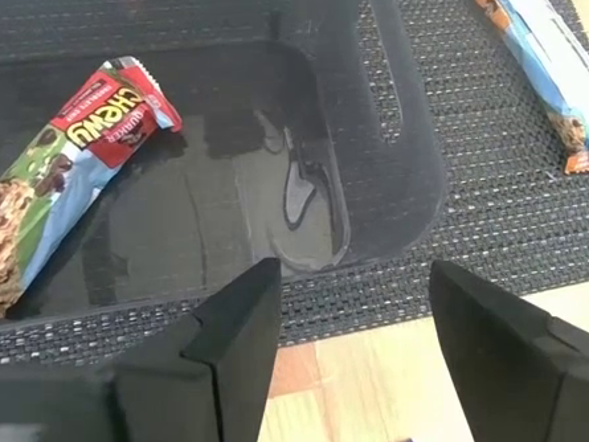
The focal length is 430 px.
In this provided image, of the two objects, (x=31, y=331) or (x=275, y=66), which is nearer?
(x=31, y=331)

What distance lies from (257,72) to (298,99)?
2.5 centimetres

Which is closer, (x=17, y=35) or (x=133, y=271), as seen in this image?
(x=133, y=271)

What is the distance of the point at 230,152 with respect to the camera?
0.649 feet

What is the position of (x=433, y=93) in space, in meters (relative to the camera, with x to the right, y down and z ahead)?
(0.072, -0.066, 0.218)

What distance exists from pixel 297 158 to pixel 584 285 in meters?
0.149

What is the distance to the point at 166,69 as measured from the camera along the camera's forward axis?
0.207 m

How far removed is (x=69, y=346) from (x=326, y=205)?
0.117 metres

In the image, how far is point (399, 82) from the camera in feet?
0.714

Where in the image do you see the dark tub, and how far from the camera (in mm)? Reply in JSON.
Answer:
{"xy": [403, 150], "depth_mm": 206}

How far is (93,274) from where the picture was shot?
178mm

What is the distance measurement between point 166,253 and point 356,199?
87 mm

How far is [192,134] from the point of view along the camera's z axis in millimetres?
199

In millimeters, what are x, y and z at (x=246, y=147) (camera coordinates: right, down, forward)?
(-22, -34, 199)

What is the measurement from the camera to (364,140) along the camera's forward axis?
0.206m

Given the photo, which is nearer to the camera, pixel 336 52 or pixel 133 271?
pixel 133 271

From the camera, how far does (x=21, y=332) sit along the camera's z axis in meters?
0.168

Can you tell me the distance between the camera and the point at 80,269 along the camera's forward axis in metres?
0.178
